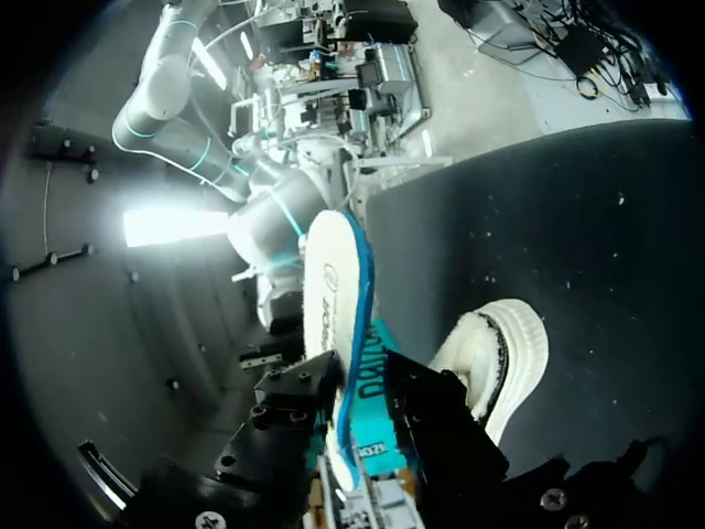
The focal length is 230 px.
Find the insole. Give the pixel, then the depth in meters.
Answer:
[336,321], 0.106 meters

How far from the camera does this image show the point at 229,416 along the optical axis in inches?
103.42

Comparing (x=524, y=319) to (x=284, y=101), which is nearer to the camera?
(x=524, y=319)

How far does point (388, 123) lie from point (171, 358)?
386.9cm

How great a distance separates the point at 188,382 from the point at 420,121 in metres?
4.11

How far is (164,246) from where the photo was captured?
226.6cm

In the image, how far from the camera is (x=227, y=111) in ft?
13.15

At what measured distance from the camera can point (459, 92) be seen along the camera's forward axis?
976 millimetres

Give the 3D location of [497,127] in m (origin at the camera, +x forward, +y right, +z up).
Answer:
(0.827, 0.652, 0.710)

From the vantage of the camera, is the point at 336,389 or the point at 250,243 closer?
the point at 336,389

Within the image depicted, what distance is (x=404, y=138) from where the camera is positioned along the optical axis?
191.6 centimetres

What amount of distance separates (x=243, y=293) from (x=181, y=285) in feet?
9.05

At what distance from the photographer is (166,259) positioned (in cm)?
228.6

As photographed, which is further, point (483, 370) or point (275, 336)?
point (275, 336)

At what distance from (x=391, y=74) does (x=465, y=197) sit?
1.77m

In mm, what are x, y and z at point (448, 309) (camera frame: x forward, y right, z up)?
(283, 110, -46)

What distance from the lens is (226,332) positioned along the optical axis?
418.9cm

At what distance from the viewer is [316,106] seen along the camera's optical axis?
290.9 centimetres
